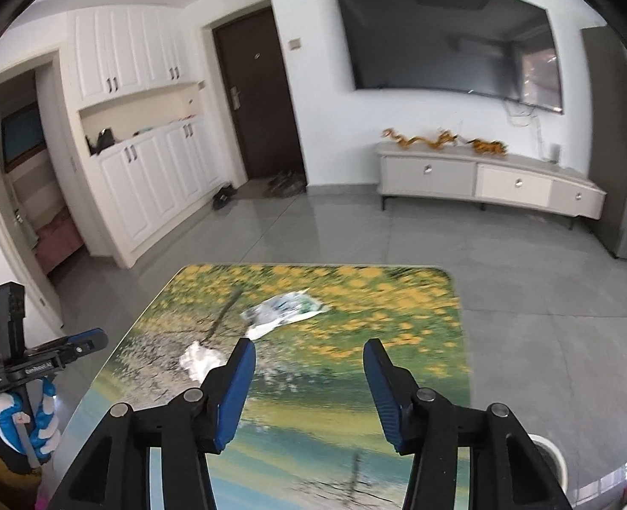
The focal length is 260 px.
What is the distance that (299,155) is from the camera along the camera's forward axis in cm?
252.9

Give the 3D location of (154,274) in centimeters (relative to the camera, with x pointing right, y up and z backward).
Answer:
(-109.4, -11.4, -156.3)

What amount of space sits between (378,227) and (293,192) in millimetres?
920

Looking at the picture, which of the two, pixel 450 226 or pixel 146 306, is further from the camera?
pixel 450 226

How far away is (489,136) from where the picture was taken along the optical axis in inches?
54.34

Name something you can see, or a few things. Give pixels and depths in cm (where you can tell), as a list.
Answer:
- crumpled white plastic wad [199,359]: 31.7 cm
- white round container [552,452]
- dark door [263,101]: 231.7 cm
- low TV cabinet [484,182]: 134.1 cm
- flattened white printed wrapper [284,312]: 36.6 cm
- flower-print rug [399,314]: 36.4 cm

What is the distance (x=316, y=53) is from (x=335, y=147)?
29.64 inches

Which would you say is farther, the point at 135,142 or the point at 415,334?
the point at 135,142

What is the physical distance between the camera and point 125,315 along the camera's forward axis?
48.00 inches

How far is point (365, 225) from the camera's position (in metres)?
1.587

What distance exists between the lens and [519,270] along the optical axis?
1.018m

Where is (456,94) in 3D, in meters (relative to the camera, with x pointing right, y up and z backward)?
(0.950, 1.095, -1.318)

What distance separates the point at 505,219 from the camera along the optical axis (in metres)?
1.427

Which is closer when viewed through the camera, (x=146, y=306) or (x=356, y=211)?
(x=146, y=306)

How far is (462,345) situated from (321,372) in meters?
0.192

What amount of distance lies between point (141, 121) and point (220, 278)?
231.9cm

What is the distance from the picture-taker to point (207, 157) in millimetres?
2448

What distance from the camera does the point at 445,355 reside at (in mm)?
288
